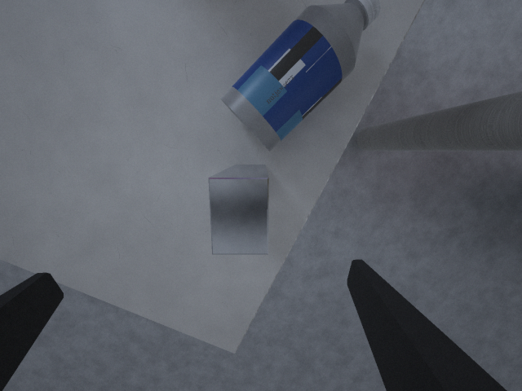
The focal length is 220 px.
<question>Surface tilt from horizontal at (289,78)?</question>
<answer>4 deg</answer>
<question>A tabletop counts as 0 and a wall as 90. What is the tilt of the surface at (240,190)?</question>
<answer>0 deg</answer>
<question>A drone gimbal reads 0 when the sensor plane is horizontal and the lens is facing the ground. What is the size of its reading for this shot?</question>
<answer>11 deg</answer>
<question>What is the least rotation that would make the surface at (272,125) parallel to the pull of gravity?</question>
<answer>56 deg</answer>
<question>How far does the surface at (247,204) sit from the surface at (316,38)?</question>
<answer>15 centimeters</answer>
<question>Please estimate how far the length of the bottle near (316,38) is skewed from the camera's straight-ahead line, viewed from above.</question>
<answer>44 deg</answer>
